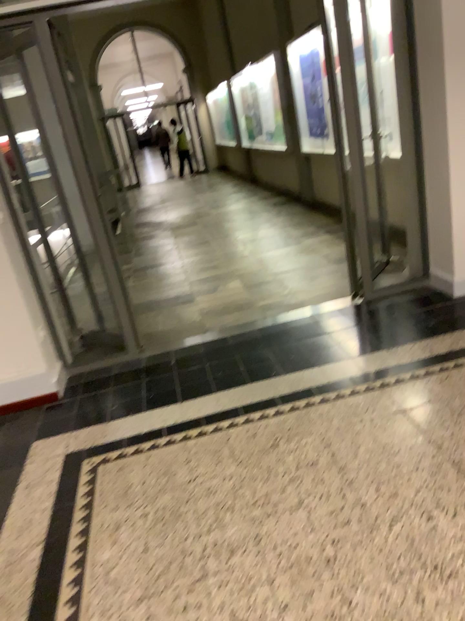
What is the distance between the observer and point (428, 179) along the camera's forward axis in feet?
11.3

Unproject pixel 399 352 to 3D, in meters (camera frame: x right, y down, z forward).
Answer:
(0.91, 0.26, 2.80)

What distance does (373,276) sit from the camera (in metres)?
4.09

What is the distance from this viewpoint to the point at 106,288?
353 cm

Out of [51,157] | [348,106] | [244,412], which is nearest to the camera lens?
[244,412]

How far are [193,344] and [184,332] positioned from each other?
1.49ft

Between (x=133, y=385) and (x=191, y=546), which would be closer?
(x=191, y=546)

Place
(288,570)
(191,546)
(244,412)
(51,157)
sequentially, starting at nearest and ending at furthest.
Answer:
1. (288,570)
2. (191,546)
3. (244,412)
4. (51,157)

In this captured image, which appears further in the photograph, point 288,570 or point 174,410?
point 174,410

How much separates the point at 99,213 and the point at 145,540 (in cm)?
206

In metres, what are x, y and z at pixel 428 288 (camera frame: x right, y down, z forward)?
(1.41, -0.11, 3.68)

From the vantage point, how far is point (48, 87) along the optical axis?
9.88 feet

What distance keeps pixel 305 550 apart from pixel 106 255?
228cm

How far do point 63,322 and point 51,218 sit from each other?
71cm

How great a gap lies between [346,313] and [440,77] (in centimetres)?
157

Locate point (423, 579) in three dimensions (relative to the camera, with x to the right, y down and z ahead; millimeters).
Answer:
(583, 835, 1559)

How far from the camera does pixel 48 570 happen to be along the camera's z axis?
1873 millimetres

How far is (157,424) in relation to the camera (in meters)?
2.66

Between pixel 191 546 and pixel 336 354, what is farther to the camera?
pixel 336 354

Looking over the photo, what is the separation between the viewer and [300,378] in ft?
9.20

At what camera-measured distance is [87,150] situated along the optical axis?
10.6 ft

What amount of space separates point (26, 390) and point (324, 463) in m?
1.93

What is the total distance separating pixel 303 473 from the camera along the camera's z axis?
6.93ft
